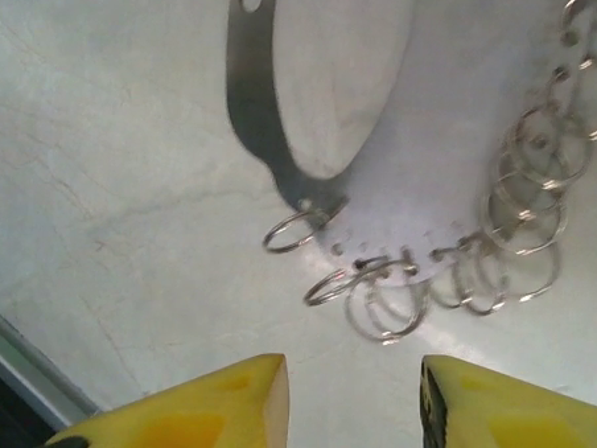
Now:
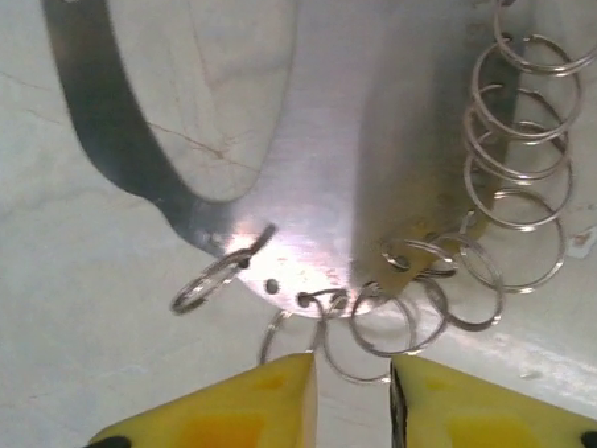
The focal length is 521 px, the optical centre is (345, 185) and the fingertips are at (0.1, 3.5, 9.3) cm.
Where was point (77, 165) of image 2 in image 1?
[231, 172]
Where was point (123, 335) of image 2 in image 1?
[245, 306]
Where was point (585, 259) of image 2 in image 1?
out of view
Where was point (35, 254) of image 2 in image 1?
[190, 235]
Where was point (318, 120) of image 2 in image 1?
[401, 134]
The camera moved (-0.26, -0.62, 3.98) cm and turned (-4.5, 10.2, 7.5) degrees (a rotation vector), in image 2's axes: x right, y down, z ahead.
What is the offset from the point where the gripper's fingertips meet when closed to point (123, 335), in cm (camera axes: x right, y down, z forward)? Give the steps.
Same point in image 1: (245, 306)
Lens distortion: small
Without the rotation = (245, 306) rotated by (4.5, -10.2, -7.5) degrees = (162, 287)
Shift in y = 287 - 335 = -48 px
Pixels from centre = 287 - 185 = 102 px
Depth = (focal length * move down - pixels from centre * move ahead) / shift = (521 * (-0.62) - 102 * 3.98) / (-48) = (-323.02 - 405.96) / (-48) = -728.98 / (-48) = 15.2 cm
Right of the camera = (x - centre x) * depth / focal length = (123 - 345) * 15.2 / 521 = -6.5 cm
Down from the camera = (y - centre y) * depth / focal length = (335 - 185) * 15.2 / 521 = 4.4 cm
From the fingertips = (right, down, depth) - fingertips = (-6.5, 4.4, 15.2) - (0.1, 3.5, 9.3) = (-6.6, 0.9, 5.9) cm
Between the fingers? no
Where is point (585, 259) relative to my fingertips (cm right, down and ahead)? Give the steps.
Same point in image 1: out of view, so can't triangulate
Depth by eye ≈ 11.6 cm
Right of the camera = (x - centre x) * depth / focal length = (585 - 345) * 11.6 / 521 = 5.3 cm
Down from the camera = (y - centre y) * depth / focal length = (259 - 185) * 11.6 / 521 = 1.6 cm
From the fingertips = (right, down, depth) - fingertips = (5.3, 1.6, 11.6) - (0.1, 3.5, 9.3) = (5.2, -1.9, 2.3) cm
Between the fingers? no
